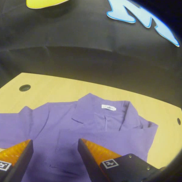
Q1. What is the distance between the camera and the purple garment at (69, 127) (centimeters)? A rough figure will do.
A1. 25 centimeters.

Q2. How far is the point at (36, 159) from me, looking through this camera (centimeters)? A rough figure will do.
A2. That's 14 centimeters.

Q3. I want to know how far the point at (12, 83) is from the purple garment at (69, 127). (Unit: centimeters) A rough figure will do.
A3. Best guess: 41 centimeters.

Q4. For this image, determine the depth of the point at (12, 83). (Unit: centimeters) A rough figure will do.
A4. Around 38 centimeters.

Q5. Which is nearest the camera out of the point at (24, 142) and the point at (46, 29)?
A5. Looks like the point at (24, 142).

